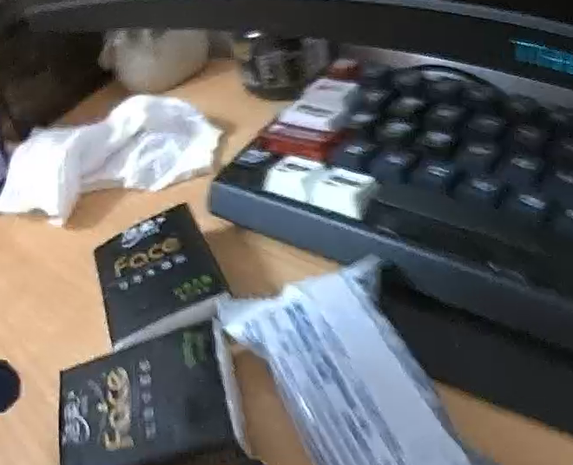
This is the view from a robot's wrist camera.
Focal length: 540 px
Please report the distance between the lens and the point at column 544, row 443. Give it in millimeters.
142 mm.
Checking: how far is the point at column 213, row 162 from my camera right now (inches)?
11.7 in.
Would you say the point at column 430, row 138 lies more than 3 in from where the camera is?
Yes.
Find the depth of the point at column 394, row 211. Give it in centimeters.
19.9 cm.
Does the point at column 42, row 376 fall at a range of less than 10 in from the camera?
Yes.
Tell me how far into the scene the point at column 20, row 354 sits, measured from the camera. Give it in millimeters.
221 mm.
